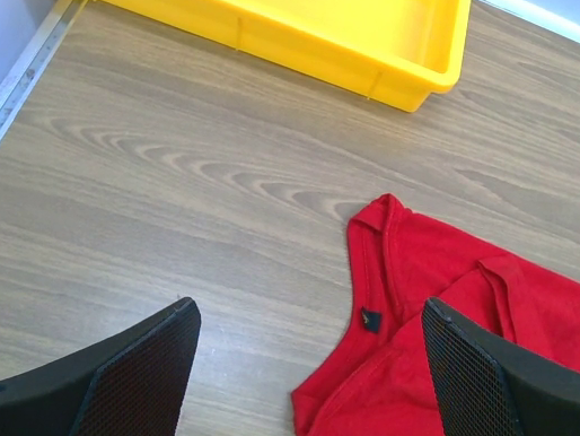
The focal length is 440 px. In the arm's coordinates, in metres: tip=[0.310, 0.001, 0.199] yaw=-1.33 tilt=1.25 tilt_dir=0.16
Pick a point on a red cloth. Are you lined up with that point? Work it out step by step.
Red cloth: pixel (365, 410)
Where the gripper would land if it went straight down: (257, 369)
Offset right in the picture ≈ 0.077 m
Offset up in the picture ≈ -0.028 m
Picture right, in the arm's axes = (cos(yaw), sin(yaw)) = (cos(-1.33), sin(-1.33)) = (0.238, -0.971)
Picture up, in the arm's axes = (-sin(yaw), cos(yaw)) = (0.971, 0.238)
Move = offset right × picture right + offset up × picture up = 0.077 × (0.238, -0.971) + (-0.028) × (0.971, 0.238) = (-0.009, -0.081) m
Target = tip + move = (0.310, 0.001) + (-0.009, -0.081) = (0.301, -0.080) m
Distance to move = √((-0.009)² + (-0.081)²) = 0.081 m
Lined up (within 0.02 m)? 0.081 ≥ 0.02, so no
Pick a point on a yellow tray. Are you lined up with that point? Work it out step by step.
Yellow tray: pixel (383, 37)
Where the gripper would land if it went straight down: (257, 369)
Offset right in the picture ≈ 0.108 m
Offset up in the picture ≈ 0.328 m
Picture right, in the arm's axes = (cos(yaw), sin(yaw)) = (cos(-1.33), sin(-1.33)) = (0.238, -0.971)
Picture up, in the arm's axes = (-sin(yaw), cos(yaw)) = (0.971, 0.238)
Move = offset right × picture right + offset up × picture up = 0.108 × (0.238, -0.971) + 0.328 × (0.971, 0.238) = (0.344, -0.027) m
Target = tip + move = (0.310, 0.001) + (0.344, -0.027) = (0.654, -0.026) m
Distance to move = √(0.344² + (-0.027)²) = 0.345 m
Lined up (within 0.02 m)? 0.345 ≥ 0.02, so no
